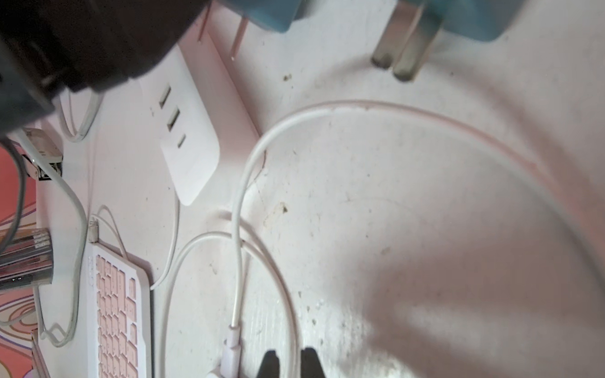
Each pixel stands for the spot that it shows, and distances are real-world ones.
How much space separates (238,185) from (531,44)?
0.369ft

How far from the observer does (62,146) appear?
1.315 ft

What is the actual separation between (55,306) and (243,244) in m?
0.483

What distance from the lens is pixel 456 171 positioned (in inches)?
3.43

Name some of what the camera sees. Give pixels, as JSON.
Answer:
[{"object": "white cable plug", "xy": [233, 357]}]

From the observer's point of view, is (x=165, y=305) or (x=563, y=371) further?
(x=165, y=305)

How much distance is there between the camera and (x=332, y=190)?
114mm

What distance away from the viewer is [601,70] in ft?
0.220

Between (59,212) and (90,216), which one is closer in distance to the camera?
(90,216)

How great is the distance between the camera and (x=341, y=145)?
0.111 m

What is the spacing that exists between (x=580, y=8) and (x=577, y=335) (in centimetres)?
6.9

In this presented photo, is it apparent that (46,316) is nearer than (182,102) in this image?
No

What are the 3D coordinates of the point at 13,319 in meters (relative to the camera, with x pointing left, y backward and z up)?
(0.575, -0.580, -0.242)

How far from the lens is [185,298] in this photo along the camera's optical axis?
19.1 centimetres

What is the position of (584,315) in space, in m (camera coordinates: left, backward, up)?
(-0.065, -0.071, -0.027)

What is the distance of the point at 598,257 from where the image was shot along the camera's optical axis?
0.227 ft

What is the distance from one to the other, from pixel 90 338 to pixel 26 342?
1.578ft

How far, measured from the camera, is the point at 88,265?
31.8 cm
